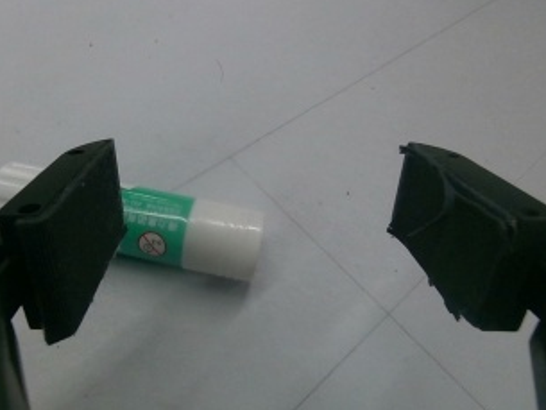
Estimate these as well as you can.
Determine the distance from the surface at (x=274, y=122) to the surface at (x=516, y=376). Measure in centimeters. 14.0 cm.
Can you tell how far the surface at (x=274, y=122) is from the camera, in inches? 7.6 in.
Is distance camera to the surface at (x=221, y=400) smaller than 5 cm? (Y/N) N.
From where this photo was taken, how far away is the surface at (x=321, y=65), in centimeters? 22.4 cm.
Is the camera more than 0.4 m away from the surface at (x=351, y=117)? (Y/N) N.
